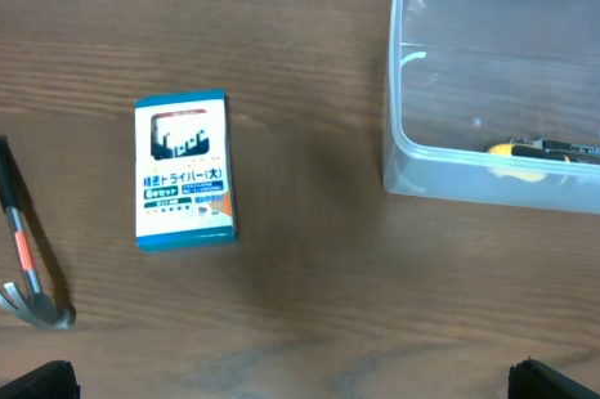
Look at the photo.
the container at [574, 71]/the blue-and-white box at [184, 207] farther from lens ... The container.
